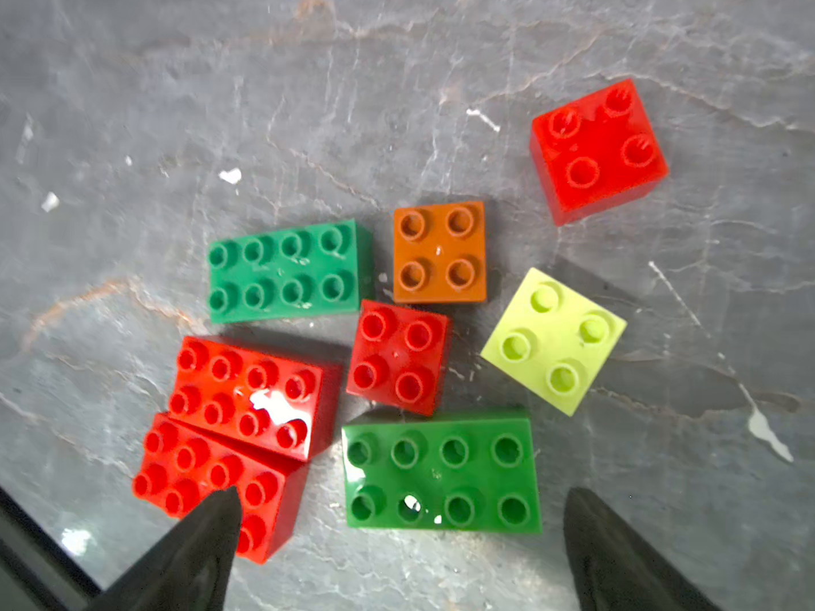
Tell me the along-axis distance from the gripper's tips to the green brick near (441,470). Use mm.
24 mm

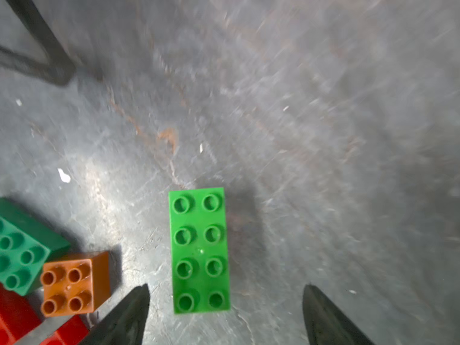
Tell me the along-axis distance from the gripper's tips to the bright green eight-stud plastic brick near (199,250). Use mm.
24 mm

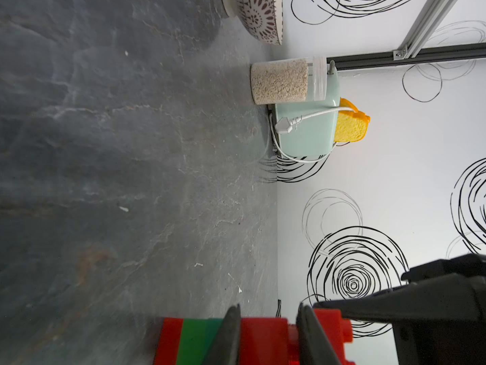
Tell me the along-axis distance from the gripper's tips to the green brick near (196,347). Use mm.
8 mm

